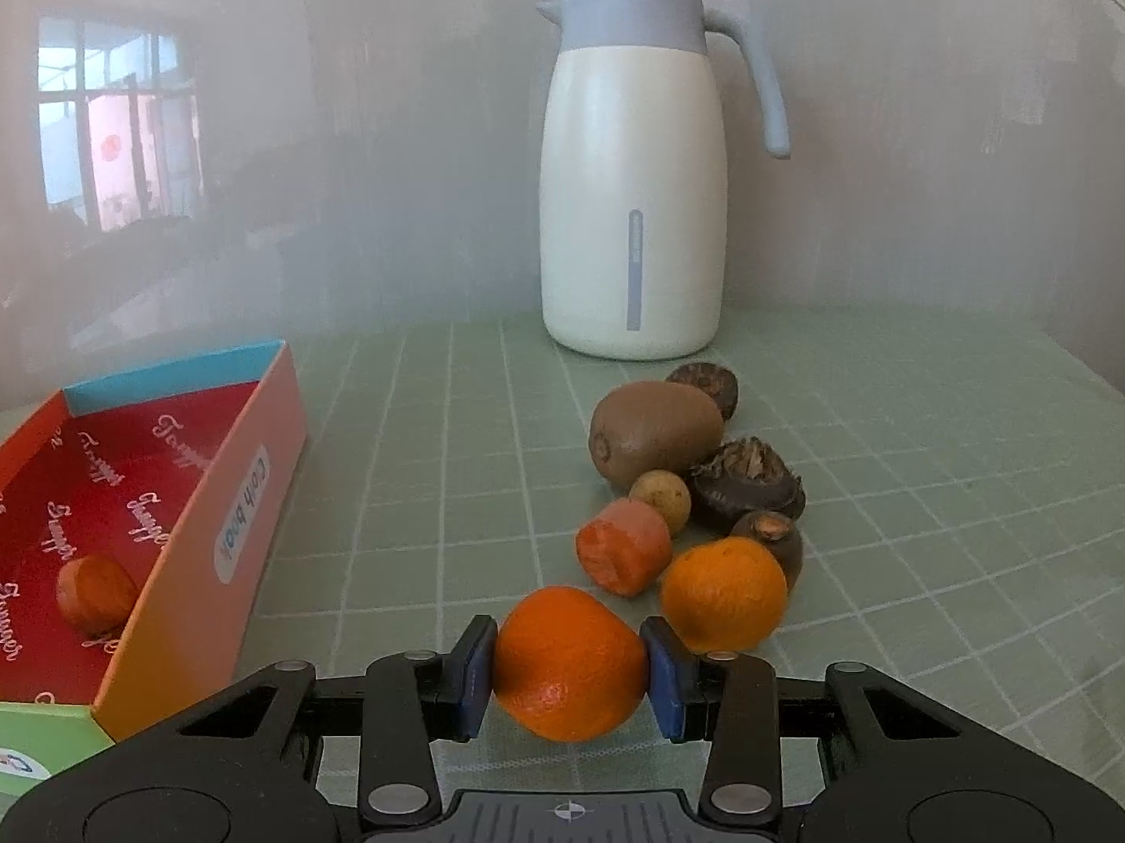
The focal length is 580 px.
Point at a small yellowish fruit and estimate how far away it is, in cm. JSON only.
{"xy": [661, 498], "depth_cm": 21.2}
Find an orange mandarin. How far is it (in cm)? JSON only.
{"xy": [569, 658], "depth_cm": 12.2}
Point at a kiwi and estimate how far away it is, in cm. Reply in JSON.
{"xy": [655, 427], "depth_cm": 23.1}
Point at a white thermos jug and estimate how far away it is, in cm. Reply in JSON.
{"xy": [634, 177], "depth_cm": 31.4}
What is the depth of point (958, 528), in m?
0.226
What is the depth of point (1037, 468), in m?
0.265
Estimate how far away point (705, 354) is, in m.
0.386
